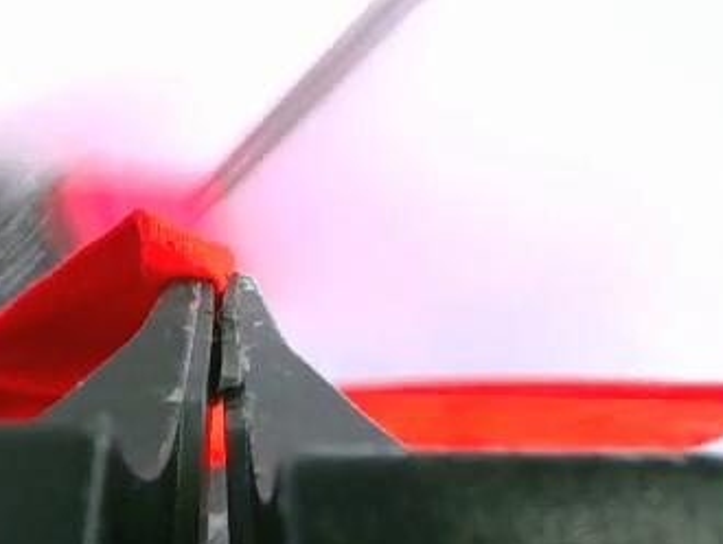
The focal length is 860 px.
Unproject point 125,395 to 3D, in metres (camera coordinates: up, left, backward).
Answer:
(-0.013, 0.025, -0.088)

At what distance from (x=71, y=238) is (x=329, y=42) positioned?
417mm

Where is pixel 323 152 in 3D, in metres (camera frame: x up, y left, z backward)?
(0.161, 0.053, -1.148)

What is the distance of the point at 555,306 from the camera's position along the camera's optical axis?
978 millimetres

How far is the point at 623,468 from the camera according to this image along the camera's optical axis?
0.119 ft

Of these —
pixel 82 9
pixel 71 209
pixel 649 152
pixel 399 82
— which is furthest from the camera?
pixel 399 82

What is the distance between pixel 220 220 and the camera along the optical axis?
117.1 cm

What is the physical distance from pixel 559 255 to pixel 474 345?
0.143 meters

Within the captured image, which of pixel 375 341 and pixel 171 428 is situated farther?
pixel 375 341

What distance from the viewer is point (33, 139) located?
38.21 inches

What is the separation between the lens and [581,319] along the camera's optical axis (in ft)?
3.162

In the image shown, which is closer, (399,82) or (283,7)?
(283,7)

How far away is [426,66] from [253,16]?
22.9 centimetres

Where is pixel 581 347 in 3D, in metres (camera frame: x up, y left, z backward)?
(-0.077, -0.229, -0.963)

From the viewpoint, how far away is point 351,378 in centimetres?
110.9

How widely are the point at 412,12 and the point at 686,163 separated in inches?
14.87

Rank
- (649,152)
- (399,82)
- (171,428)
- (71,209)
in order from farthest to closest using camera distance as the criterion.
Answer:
(399,82) → (71,209) → (649,152) → (171,428)

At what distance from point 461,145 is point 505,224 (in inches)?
4.33

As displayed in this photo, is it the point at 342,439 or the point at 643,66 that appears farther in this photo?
the point at 643,66

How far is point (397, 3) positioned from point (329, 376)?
19.07 inches

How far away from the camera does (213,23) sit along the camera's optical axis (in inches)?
37.61

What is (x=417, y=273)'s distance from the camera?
1068 millimetres

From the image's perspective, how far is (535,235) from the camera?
992mm
